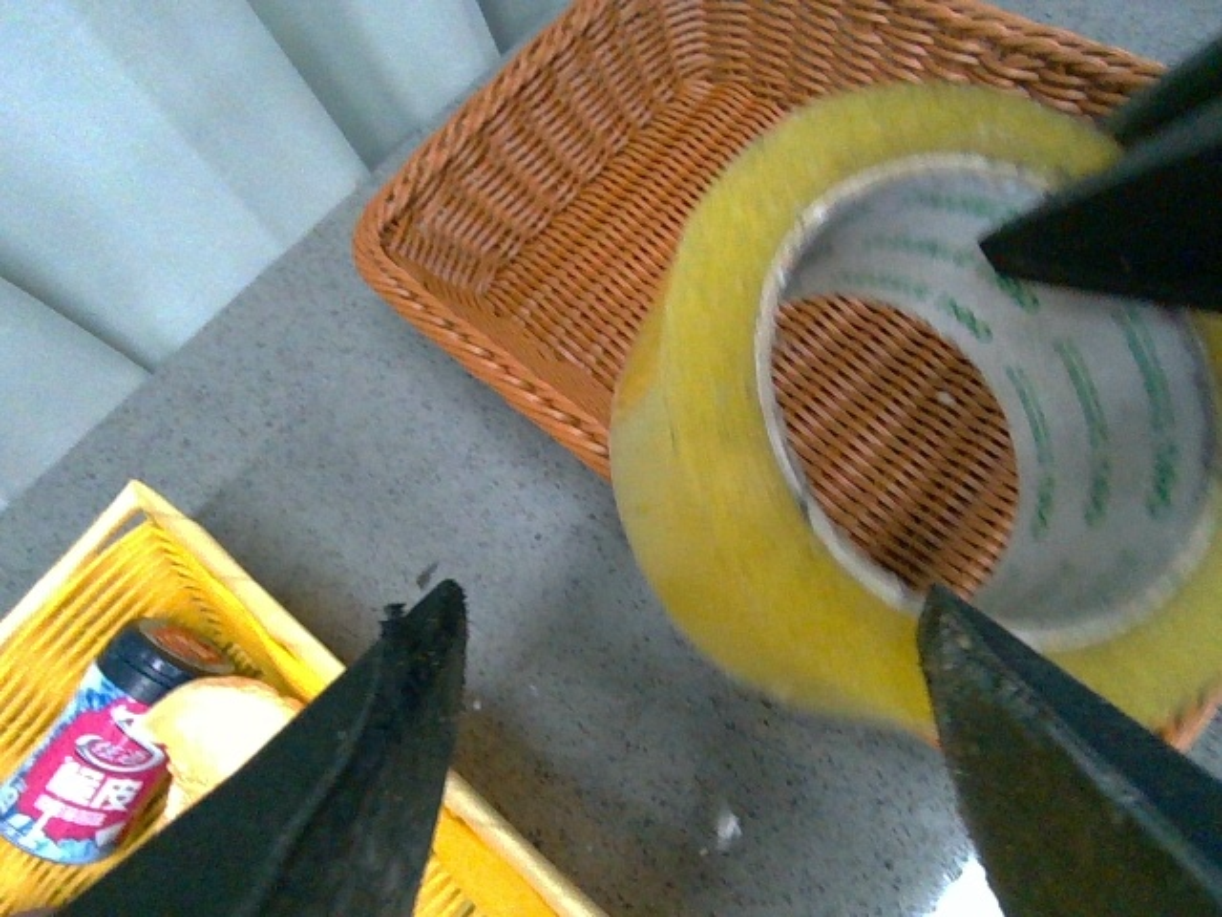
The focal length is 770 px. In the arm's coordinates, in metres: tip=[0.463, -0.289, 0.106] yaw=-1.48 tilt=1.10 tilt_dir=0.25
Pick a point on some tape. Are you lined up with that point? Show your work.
Tape: at (863, 205)
Spot straight below the gripper: (786, 813)
Offset right in the image ≈ 0.034 m
Offset up in the image ≈ 0.071 m
Image right, in the arm's axes = (cos(yaw), sin(yaw)) = (cos(-1.48), sin(-1.48)) = (0.091, -0.996)
Image up, in the arm's axes = (-sin(yaw), cos(yaw)) = (0.996, 0.091)
Move = offset right * image right + offset up * image up = 0.034 * (0.091, -0.996) + 0.071 * (0.996, 0.091) = (0.074, -0.027) m
Target = tip + move = (0.463, -0.289) + (0.074, -0.027) = (0.537, -0.316) m
Distance to move = sqrt(0.074^2 + (-0.027)^2) = 0.079 m
Lined up (within 0.02 m)? 0.079 >= 0.02, so no
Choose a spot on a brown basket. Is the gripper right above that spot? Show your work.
Brown basket: at (520, 239)
Spot straight below the gripper: (786, 813)
Offset right in the image ≈ -0.098 m
Offset up in the image ≈ 0.254 m
Image right, in the arm's axes = (cos(yaw), sin(yaw)) = (cos(-1.48), sin(-1.48)) = (0.091, -0.996)
Image up, in the arm's axes = (-sin(yaw), cos(yaw)) = (0.996, 0.091)
Move = offset right * image right + offset up * image up = -0.098 * (0.091, -0.996) + 0.254 * (0.996, 0.091) = (0.244, 0.121) m
Target = tip + move = (0.463, -0.289) + (0.244, 0.121) = (0.707, -0.168) m
Distance to move = sqrt(0.244^2 + 0.121^2) = 0.272 m
Lined up (within 0.02 m)? 0.272 >= 0.02, so no
